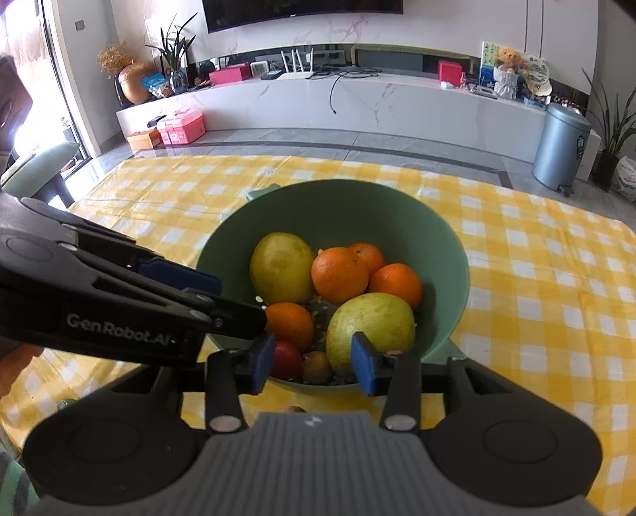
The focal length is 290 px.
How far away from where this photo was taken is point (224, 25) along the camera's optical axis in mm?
1354

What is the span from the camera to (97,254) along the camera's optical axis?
0.417 ft

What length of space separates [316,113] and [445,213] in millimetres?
1423

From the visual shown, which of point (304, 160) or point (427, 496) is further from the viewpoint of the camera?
point (304, 160)

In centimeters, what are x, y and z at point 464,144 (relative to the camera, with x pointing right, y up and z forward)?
(81.0, 65.9, 135.0)

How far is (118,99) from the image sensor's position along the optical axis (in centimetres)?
190.0

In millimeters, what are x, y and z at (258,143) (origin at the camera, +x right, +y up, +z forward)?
(-303, 694, 1552)

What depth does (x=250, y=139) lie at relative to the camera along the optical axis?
1.606 meters

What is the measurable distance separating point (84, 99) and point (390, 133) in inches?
98.24

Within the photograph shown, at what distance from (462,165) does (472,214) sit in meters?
1.096

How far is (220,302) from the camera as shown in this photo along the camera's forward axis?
130 mm

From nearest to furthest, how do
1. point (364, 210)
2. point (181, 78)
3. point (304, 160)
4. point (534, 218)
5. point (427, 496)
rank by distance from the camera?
1. point (427, 496)
2. point (364, 210)
3. point (534, 218)
4. point (304, 160)
5. point (181, 78)

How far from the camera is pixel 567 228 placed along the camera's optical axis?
31.7 cm

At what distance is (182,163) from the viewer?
0.533 m

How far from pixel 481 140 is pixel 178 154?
177.1 centimetres

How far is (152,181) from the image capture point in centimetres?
49.9

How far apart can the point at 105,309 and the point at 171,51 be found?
2.354 m

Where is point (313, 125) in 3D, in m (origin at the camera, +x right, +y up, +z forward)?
(0.003, 0.814, 1.579)

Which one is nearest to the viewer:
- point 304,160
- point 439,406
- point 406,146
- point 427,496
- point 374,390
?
point 427,496

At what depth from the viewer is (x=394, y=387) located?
7.3 cm

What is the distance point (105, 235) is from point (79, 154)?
3.035m

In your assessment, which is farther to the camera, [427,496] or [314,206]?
[314,206]

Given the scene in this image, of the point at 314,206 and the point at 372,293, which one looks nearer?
the point at 372,293
